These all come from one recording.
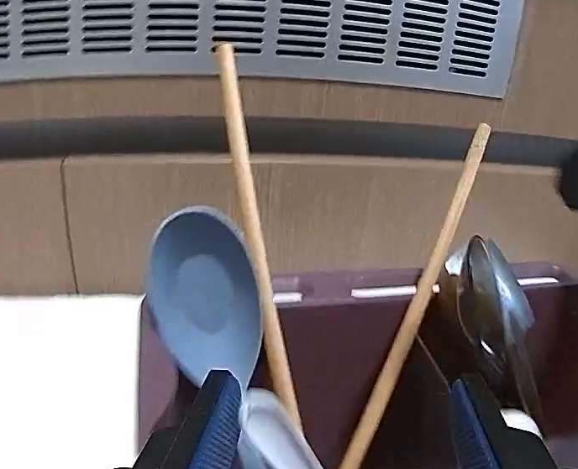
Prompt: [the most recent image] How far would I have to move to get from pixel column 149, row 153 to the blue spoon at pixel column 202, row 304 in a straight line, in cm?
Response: 18.1 cm

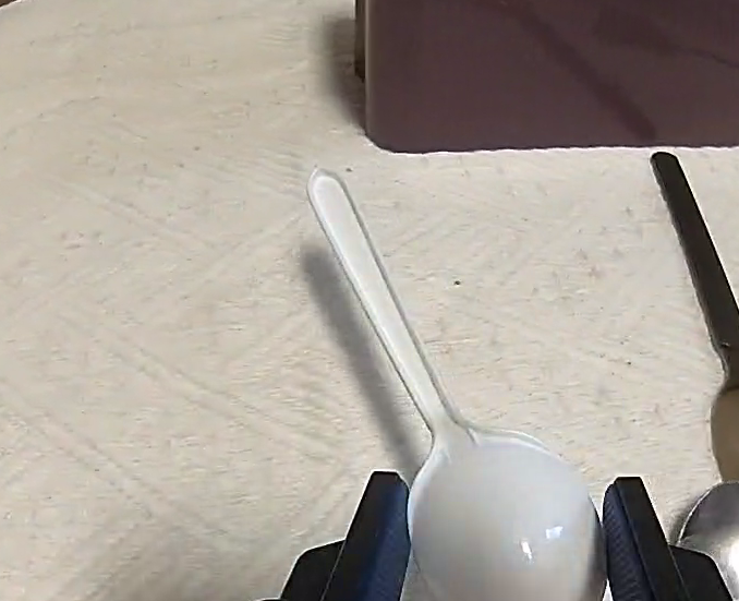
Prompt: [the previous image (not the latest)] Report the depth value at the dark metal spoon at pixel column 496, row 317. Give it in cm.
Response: 16.9 cm

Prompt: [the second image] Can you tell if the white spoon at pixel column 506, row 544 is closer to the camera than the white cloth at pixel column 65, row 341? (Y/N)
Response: Y

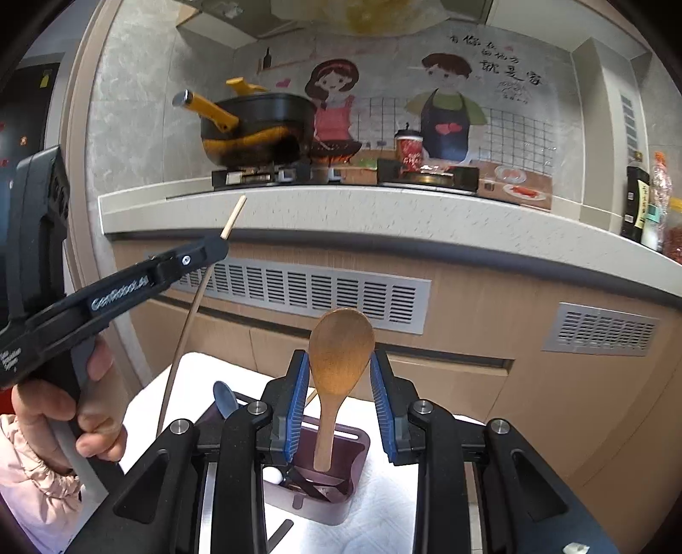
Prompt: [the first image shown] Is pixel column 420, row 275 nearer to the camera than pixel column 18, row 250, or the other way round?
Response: Pixel column 420, row 275

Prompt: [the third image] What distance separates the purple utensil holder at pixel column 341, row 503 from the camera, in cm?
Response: 17.6 cm

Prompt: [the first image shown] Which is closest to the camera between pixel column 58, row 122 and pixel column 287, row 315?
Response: Pixel column 287, row 315

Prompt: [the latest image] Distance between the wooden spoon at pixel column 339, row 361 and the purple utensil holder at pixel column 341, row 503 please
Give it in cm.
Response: 16.7 cm

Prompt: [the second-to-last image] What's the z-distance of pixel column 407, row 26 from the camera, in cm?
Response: 21.4 cm

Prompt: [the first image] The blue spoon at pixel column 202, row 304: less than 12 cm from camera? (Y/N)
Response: N

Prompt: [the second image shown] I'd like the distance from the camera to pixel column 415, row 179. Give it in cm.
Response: 24.4 cm

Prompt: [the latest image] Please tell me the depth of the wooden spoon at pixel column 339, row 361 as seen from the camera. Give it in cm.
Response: 12.0 cm

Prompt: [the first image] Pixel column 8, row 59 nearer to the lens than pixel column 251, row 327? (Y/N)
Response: N

